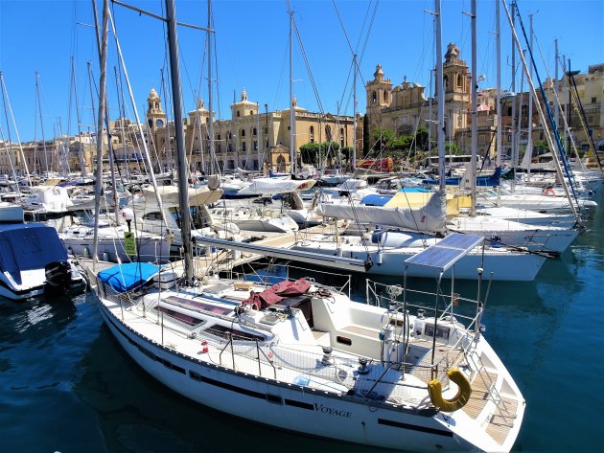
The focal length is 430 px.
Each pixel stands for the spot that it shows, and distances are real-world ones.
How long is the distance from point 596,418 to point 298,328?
243 inches

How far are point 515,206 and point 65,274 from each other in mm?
26462

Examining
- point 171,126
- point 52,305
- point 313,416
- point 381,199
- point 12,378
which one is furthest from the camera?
point 171,126

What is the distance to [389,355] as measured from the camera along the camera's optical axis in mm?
8531

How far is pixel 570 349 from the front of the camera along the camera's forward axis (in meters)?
11.6

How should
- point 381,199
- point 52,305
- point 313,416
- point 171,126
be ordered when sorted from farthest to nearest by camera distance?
point 171,126 > point 381,199 > point 52,305 > point 313,416

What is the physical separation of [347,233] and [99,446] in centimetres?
1464

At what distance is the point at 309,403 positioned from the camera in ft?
24.4

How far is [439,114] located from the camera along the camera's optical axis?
18828 millimetres

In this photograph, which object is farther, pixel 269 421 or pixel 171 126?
pixel 171 126

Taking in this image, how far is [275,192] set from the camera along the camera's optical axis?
27.3 m

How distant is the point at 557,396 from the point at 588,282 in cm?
1019

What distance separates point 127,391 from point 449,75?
75.0 meters

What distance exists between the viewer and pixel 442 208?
17.0 meters

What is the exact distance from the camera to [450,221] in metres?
20.4

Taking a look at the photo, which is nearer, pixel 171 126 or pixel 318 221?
pixel 318 221

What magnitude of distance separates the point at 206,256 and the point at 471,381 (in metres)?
12.9

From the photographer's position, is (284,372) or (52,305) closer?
(284,372)

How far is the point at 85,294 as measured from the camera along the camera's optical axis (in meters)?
16.9

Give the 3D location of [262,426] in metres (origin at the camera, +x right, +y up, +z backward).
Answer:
(-0.76, -3.81, -8.26)

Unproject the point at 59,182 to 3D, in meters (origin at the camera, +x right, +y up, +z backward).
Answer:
(-28.24, 5.14, -50.66)

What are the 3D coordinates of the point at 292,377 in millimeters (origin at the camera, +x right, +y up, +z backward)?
(-163, -2719, -7793)

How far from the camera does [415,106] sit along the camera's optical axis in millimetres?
78375
